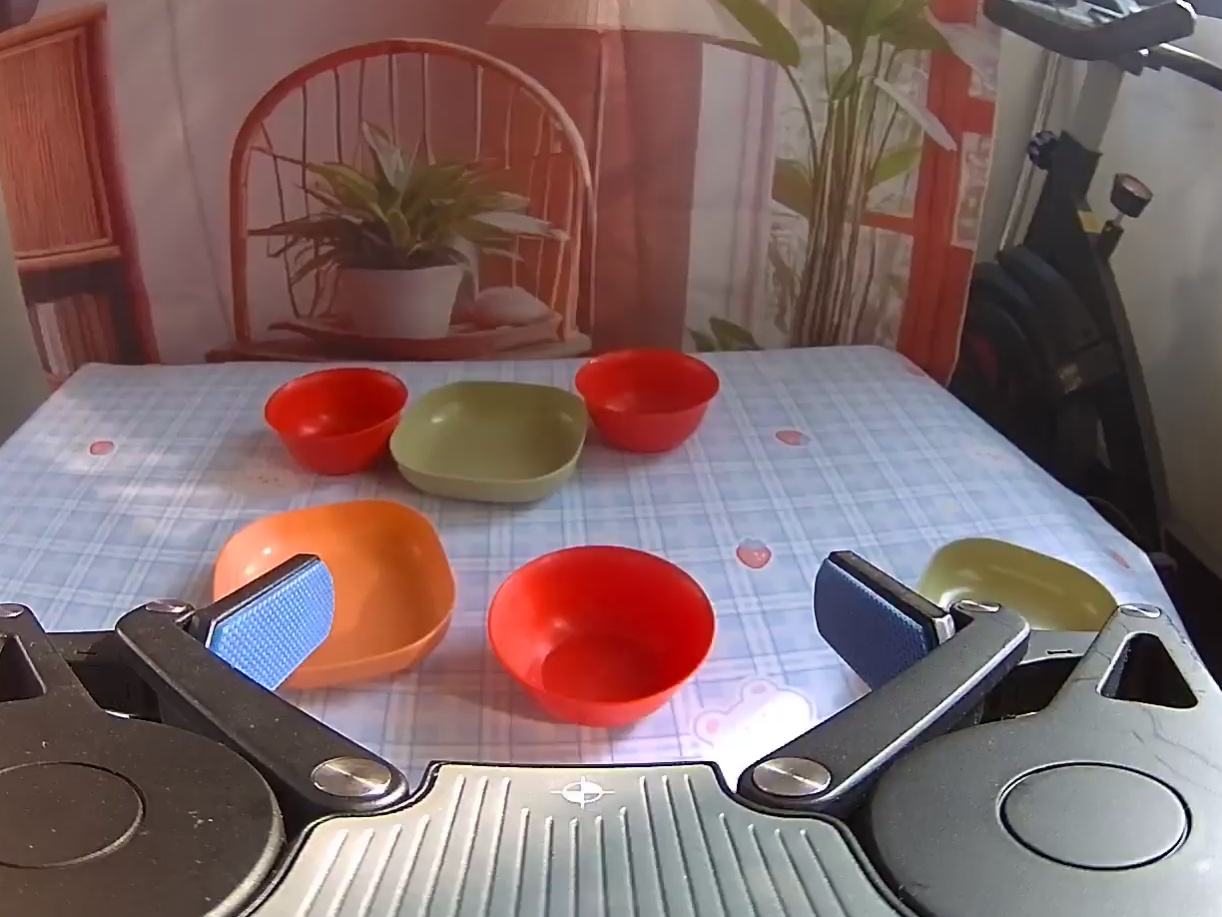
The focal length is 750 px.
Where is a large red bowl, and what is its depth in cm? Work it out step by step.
Location: (621, 386)
Edges: (585, 400), (710, 400)
Size in pixels = 710 - 585 = 125 px
Real size ≈ 10.6 cm
Depth = focal length * real size / size in pixels = 750 * 10.6 / 125 = 63.6 cm
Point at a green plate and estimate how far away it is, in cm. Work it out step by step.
Location: (477, 441)
Edges: (393, 437), (581, 446)
Size in pixels = sqrt((581 - 393)^2 + (446 - 437)^2) = 188 px
Real size ≈ 14.9 cm
Depth = focal length * real size / size in pixels = 750 * 14.9 / 188 = 59.4 cm
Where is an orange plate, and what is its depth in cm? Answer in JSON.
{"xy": [383, 552], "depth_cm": 48.1}
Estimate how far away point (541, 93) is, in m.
0.751
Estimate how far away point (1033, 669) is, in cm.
7.4
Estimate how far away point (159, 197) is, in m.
0.754
